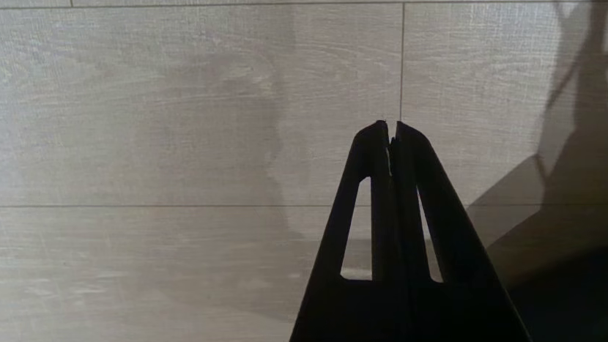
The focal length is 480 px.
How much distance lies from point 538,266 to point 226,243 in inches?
13.05

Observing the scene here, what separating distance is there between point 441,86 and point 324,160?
0.427 feet

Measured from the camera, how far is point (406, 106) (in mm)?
432

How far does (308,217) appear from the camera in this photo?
494 millimetres

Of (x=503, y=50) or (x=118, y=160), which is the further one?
(x=118, y=160)

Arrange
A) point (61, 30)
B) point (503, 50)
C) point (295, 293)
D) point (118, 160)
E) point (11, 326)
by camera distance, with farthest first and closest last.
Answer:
1. point (11, 326)
2. point (295, 293)
3. point (118, 160)
4. point (61, 30)
5. point (503, 50)

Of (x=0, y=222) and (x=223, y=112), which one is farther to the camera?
(x=0, y=222)

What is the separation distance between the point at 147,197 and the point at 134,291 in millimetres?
124

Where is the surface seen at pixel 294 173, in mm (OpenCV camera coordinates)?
(-8, 2, 473)

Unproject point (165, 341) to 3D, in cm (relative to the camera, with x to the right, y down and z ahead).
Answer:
(-16.0, 19.9, 58.0)

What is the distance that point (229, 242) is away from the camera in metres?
0.514

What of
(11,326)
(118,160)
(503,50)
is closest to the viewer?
(503,50)

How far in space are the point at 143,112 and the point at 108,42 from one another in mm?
68

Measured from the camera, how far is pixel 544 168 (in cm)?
44.3

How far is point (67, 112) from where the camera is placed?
18.56 inches

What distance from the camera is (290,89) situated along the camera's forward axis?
438 mm

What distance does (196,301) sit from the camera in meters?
0.550

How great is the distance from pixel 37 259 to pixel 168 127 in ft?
0.748

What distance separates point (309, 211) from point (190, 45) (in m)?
0.195

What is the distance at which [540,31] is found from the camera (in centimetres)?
39.1

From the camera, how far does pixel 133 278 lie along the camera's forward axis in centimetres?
54.6

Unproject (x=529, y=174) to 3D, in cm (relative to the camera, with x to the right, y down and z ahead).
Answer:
(22.1, 0.3, 44.7)
